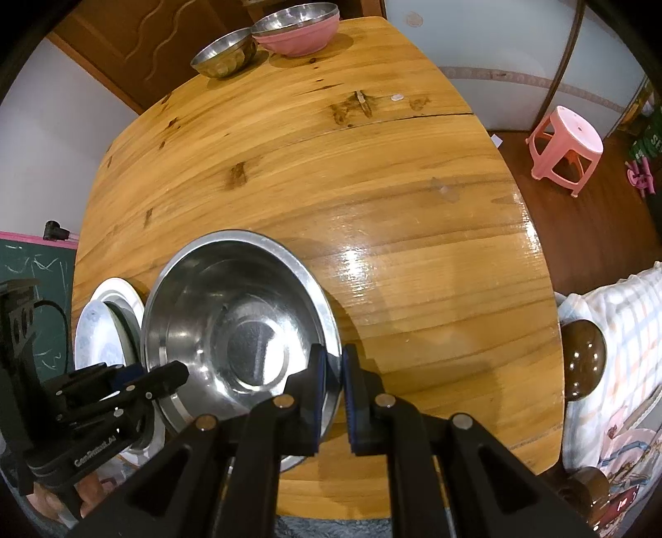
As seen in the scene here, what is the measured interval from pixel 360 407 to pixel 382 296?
98mm

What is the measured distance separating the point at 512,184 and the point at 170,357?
30.3cm

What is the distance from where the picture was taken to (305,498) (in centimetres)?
14.9

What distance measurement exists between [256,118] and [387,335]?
10.19 inches

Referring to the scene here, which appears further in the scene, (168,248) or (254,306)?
(168,248)

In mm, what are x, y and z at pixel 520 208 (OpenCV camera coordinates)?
(148, -60, 152)

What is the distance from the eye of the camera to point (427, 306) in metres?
0.16

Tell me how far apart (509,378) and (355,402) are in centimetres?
13.0

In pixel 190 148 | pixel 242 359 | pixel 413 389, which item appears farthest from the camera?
pixel 190 148

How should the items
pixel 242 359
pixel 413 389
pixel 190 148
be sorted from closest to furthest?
1. pixel 413 389
2. pixel 242 359
3. pixel 190 148

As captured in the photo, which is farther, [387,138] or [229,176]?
[229,176]

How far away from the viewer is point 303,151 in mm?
203

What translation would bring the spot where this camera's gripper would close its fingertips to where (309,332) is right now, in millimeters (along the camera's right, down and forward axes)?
(-15, -6, 27)

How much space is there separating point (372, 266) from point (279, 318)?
0.07 m

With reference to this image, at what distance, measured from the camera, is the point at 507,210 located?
0.15 m

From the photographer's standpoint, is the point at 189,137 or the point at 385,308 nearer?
the point at 385,308

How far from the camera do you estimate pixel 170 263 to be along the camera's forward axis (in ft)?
0.49

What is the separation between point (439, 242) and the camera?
0.16 meters

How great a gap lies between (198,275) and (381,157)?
16.7 centimetres

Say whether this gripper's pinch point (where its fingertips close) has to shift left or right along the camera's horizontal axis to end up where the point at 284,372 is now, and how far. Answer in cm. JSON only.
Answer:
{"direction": "left", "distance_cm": 3.4}

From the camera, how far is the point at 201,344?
17.5 cm

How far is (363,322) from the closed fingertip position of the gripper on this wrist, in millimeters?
43

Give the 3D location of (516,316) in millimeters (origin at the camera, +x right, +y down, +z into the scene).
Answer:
(128, 22, 142)

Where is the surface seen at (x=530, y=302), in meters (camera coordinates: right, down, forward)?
(0.142, 0.013, 0.140)

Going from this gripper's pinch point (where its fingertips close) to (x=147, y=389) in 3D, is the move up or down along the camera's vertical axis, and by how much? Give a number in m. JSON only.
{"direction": "down", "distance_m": 0.029}

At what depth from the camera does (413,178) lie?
0.18 m

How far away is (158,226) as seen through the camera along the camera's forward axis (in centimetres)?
23.3
